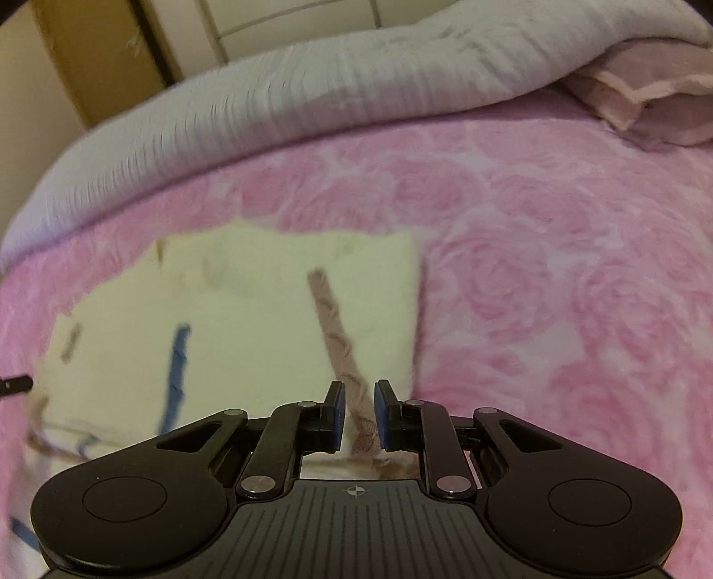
Where along the depth axis is the pink blanket seen at (557, 290), counting from the camera, in centimeters?
about 23.3cm

Compared with the cream cloth seen at (268, 312), is the surface at (473, 93) farther from the camera?
yes

What's the camera depth reading for the surface at (291, 462), in centimeters?
about 7.0cm

Estimate how far the cream cloth seen at (268, 312) lies from the surface at (473, 93) in the physical scene. (in centimeters)
about 42.2cm

nearer the camera? the surface at (199, 389) or the surface at (271, 40)
the surface at (199, 389)

is the surface at (628, 439) further away than 8cm from cam
yes

